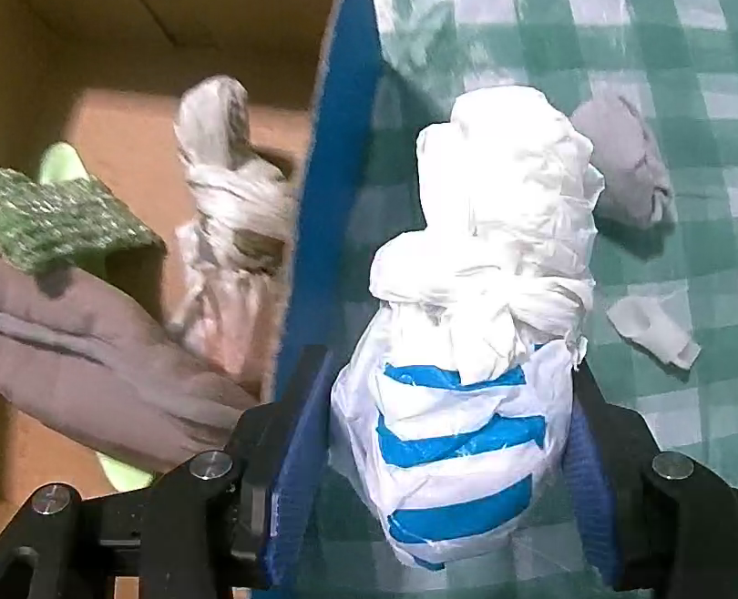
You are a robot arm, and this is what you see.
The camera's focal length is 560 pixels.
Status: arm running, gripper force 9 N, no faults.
[request] is the camera less than 0.2 meters away from the small white scrap @ (x=650, y=329)
[reply] no
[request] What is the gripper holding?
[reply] A knotted plastic bag
[request] Which is at less depth: point (x=331, y=111) or the grey sock @ (x=631, y=166)?
[reply] point (x=331, y=111)
[request] Depth reading at the spot @ (x=58, y=329) (m)? Just the number.
[reply] 0.208
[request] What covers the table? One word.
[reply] Tablecloth
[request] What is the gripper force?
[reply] 9 N
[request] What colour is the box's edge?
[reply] The box's edge is blue.
